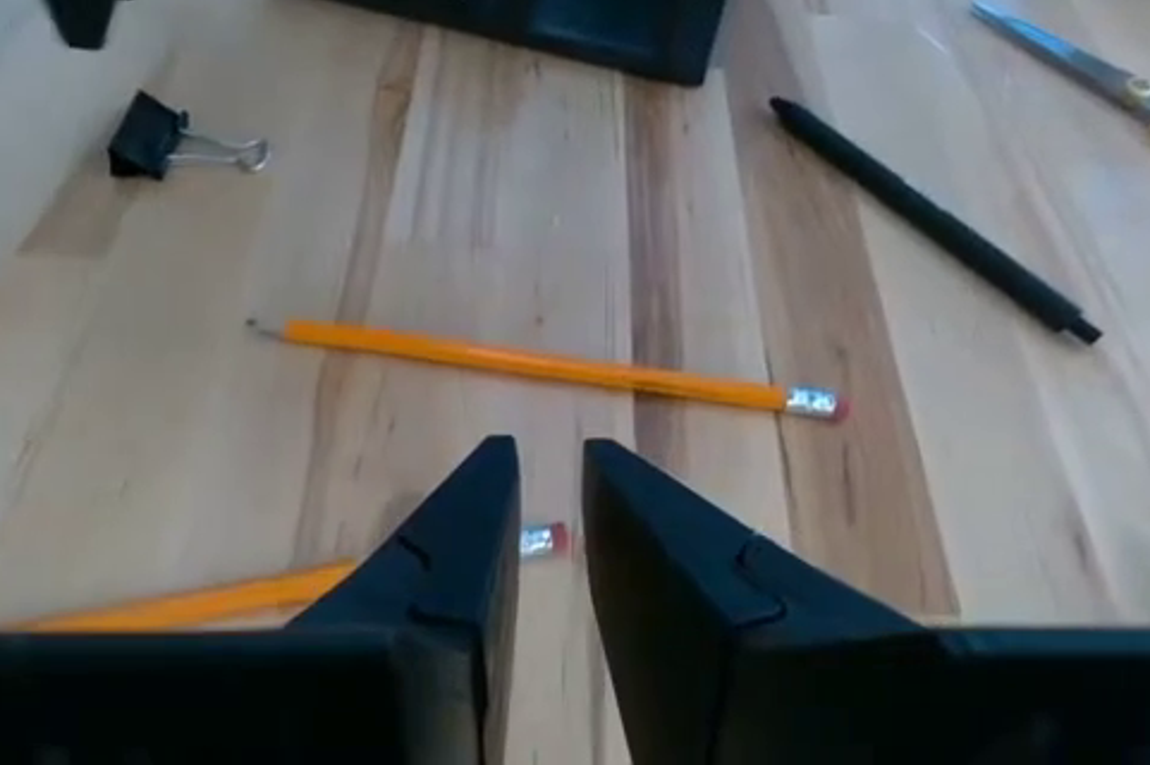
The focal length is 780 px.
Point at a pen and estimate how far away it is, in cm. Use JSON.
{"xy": [1053, 309], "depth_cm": 26.0}
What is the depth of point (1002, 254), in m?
0.272
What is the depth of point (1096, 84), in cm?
33.4
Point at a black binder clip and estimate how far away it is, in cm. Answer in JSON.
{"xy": [154, 127], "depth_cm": 29.0}
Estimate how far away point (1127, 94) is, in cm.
32.8
